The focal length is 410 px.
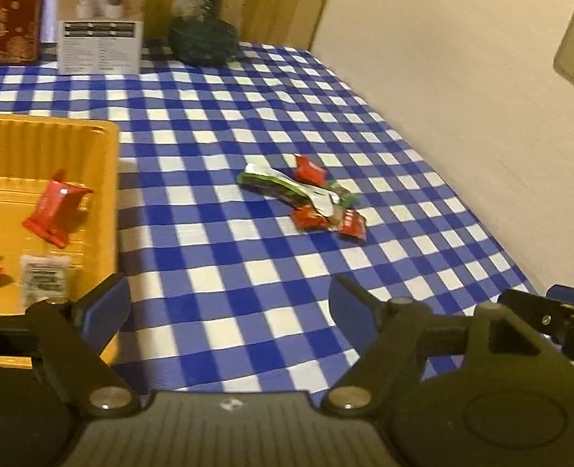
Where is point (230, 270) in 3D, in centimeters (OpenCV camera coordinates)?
(-5.2, 3.5, 37.6)

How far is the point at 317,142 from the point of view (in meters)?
0.582

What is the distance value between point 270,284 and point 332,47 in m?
0.619

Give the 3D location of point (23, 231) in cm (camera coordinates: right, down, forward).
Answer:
(-24.5, 0.4, 32.6)

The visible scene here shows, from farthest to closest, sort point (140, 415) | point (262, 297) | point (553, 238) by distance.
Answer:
point (553, 238) → point (262, 297) → point (140, 415)

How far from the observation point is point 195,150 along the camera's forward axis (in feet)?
1.601

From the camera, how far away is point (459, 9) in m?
0.517

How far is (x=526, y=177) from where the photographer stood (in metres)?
0.487

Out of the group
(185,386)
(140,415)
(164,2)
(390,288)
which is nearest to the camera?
(140,415)

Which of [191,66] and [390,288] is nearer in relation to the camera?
[390,288]

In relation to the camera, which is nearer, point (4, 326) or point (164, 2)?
point (4, 326)

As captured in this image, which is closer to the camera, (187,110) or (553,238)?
(553,238)

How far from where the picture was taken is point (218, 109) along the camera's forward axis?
57.2 centimetres

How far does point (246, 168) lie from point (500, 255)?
368mm

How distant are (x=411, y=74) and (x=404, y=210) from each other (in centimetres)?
26.7

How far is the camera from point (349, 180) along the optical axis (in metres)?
0.537

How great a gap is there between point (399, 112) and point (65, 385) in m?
0.701

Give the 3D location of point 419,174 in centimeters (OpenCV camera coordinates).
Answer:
(20.5, -8.6, 60.2)

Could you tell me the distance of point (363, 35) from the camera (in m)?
0.713

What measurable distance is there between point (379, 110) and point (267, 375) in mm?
557

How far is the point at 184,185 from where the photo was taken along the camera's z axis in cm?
43.8

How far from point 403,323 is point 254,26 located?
80.7 cm

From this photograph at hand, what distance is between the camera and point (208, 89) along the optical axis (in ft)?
1.988
